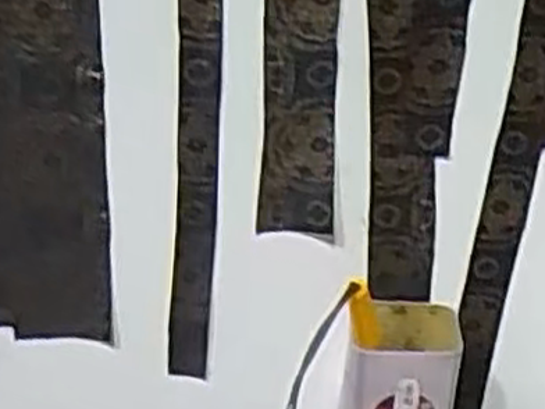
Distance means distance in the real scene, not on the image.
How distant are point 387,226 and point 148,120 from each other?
6.84 inches

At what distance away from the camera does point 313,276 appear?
71.2cm

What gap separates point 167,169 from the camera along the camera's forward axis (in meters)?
0.684

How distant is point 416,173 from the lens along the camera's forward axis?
0.685 metres

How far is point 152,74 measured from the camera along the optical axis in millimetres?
643

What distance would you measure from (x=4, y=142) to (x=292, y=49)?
0.185 meters

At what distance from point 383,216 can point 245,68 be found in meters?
0.144

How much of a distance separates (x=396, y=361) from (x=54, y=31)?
11.58 inches

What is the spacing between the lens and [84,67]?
62.4cm

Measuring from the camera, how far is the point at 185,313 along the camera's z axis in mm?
705

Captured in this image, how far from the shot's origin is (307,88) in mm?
647

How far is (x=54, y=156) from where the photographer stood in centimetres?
64.5

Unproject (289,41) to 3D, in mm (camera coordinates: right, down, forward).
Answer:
(11, -99, 633)

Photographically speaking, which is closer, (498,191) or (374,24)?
(374,24)

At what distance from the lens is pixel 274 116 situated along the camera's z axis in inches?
25.89

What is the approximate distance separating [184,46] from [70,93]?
2.88 inches

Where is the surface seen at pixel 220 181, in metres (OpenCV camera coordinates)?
(-0.033, -0.015, 0.670)

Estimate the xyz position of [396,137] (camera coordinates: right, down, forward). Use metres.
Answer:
(0.080, -0.043, 0.673)

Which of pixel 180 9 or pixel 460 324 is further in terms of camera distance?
pixel 460 324

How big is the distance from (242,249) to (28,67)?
18.8 centimetres

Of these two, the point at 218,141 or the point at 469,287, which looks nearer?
the point at 218,141
